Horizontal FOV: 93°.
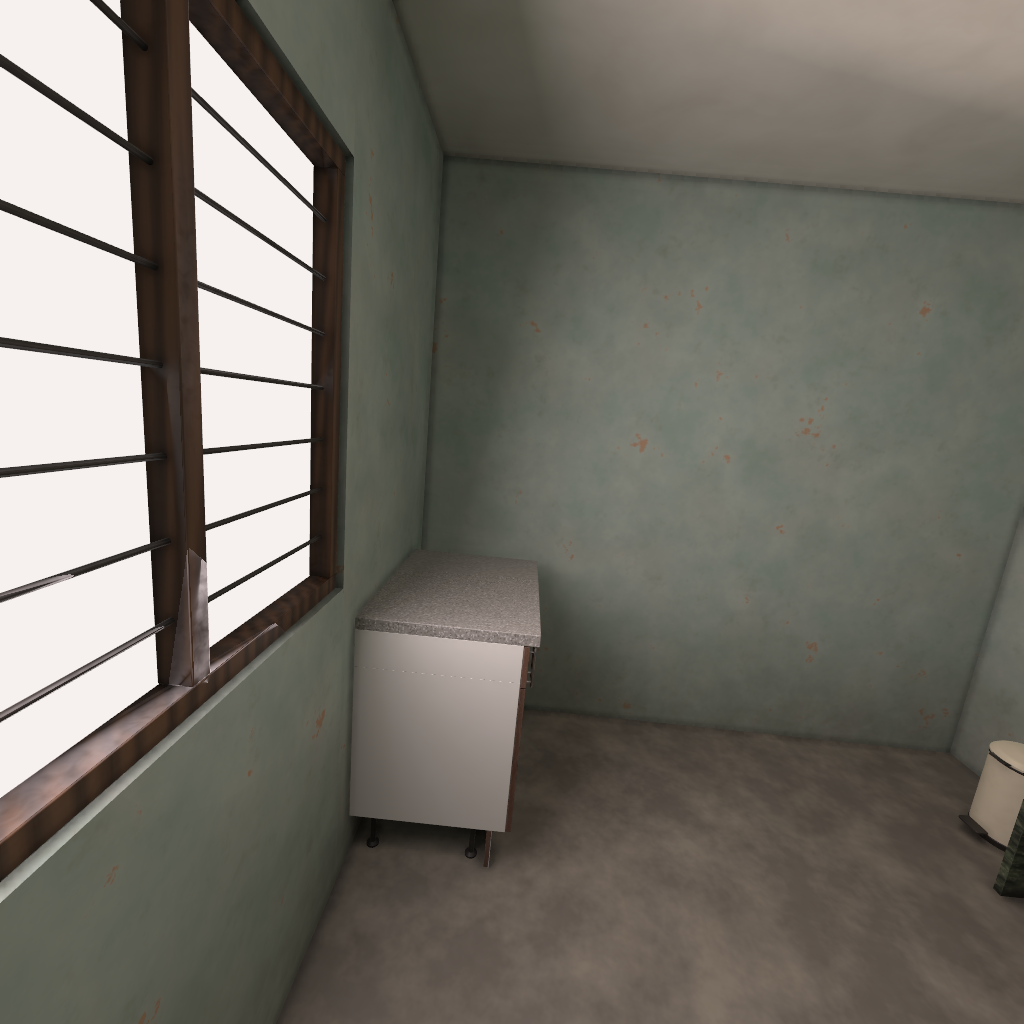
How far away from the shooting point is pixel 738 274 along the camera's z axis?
2.152 meters

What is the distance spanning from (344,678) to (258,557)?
56.8cm

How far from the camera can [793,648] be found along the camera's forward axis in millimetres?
2477

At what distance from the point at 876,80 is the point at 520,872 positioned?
8.997 ft

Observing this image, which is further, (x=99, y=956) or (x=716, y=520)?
(x=716, y=520)

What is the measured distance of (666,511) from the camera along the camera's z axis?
2.366 m

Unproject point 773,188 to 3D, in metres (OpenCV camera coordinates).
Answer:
(1.122, -1.388, 2.083)

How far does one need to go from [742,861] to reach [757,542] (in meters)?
1.330

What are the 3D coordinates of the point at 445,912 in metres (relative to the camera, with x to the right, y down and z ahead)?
(-0.206, 1.243, 1.507)

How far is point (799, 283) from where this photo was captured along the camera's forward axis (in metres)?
2.150

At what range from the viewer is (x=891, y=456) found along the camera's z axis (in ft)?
7.473

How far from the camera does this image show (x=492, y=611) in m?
1.647

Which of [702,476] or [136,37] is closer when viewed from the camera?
[136,37]

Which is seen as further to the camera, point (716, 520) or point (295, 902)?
point (716, 520)

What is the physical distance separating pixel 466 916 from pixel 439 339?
219.2 cm

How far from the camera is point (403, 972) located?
1337 millimetres

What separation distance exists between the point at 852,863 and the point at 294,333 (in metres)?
2.583

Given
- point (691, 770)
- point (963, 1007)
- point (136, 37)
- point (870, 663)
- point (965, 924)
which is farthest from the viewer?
point (870, 663)

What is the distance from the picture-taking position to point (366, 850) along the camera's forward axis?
5.547 feet

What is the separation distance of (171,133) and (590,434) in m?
1.867

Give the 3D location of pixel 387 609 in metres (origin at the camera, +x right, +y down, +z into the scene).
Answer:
(-0.406, 0.318, 1.585)

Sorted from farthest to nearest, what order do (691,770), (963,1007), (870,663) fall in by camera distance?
(870,663) > (691,770) > (963,1007)

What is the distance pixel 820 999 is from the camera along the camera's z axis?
1365 mm
